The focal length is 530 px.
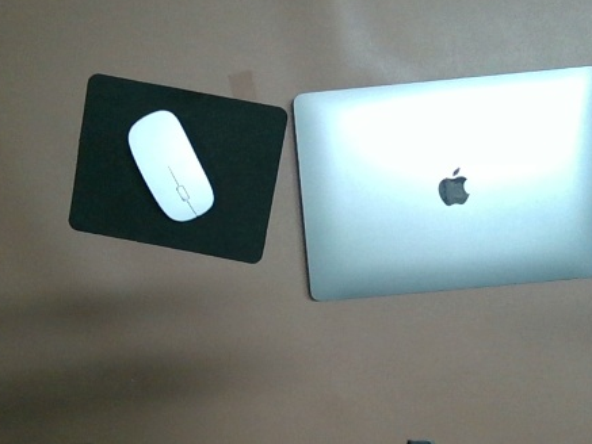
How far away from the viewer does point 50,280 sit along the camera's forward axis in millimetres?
553

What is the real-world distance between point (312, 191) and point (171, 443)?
318mm

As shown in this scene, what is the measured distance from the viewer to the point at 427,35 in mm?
532

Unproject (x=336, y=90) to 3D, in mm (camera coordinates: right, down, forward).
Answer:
(40, -132, 536)

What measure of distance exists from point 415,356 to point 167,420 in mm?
280

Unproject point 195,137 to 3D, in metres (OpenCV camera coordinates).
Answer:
(-0.102, -0.086, 0.541)

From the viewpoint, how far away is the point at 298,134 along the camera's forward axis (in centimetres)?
53.4

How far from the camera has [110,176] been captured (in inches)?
21.43

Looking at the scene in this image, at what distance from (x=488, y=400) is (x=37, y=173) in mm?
536

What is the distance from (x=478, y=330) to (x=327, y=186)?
0.730 ft

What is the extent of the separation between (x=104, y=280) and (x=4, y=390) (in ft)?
0.566

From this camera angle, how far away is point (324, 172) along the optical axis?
0.536 metres

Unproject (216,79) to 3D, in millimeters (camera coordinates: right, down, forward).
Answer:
(-81, -143, 537)

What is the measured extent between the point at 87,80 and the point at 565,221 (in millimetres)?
508

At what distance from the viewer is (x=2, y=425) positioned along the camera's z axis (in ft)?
1.854

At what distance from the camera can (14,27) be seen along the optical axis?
535mm

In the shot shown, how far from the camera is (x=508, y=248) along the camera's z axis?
1.775 feet

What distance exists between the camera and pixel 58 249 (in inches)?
21.67
